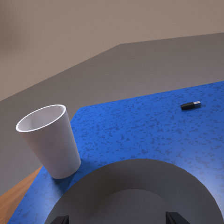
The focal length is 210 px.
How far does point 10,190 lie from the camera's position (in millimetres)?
347

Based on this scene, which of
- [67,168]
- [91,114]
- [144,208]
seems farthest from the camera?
[91,114]

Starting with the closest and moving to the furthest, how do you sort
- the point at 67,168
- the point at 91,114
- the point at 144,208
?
the point at 144,208, the point at 67,168, the point at 91,114

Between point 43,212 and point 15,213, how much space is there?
4.5cm

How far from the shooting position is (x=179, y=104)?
44.2cm

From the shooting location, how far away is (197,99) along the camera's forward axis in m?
0.439

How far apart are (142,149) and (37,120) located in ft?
0.585

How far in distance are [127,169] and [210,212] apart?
117 mm

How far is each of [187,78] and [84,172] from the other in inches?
103.57

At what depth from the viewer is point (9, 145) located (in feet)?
7.996

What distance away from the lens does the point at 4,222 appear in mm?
290

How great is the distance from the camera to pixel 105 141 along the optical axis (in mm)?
397

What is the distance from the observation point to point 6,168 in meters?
2.024

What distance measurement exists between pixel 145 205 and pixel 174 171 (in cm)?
5.3

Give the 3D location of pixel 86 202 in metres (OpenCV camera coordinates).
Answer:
(-0.032, 0.115, 0.271)

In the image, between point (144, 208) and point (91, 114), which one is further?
point (91, 114)

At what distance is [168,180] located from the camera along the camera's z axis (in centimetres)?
26.1

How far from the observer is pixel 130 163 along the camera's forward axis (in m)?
0.300

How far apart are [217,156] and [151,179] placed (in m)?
0.098

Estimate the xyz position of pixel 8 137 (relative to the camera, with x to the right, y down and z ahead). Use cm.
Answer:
(-128.7, 31.5, 263.9)

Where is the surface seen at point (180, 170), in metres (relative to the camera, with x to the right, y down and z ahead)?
(0.085, 0.072, 0.262)

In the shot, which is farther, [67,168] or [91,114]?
[91,114]
